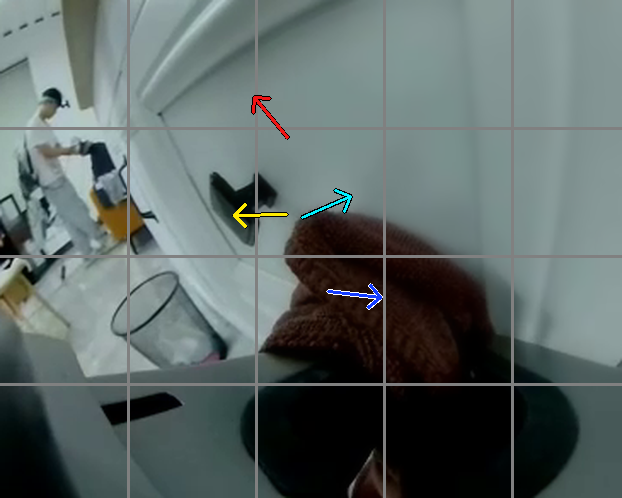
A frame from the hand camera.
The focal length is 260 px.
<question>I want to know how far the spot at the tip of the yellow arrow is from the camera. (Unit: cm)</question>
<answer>10.1 centimeters.</answer>
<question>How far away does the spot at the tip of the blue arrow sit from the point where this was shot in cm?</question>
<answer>8.5 centimeters.</answer>
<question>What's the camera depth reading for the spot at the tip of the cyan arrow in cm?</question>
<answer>8.0 centimeters.</answer>
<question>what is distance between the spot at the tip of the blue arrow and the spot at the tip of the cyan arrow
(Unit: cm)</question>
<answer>3.5 centimeters.</answer>
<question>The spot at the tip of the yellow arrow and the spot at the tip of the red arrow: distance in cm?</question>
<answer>4.3 centimeters.</answer>
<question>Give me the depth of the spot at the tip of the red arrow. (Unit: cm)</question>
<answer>8.2 centimeters.</answer>
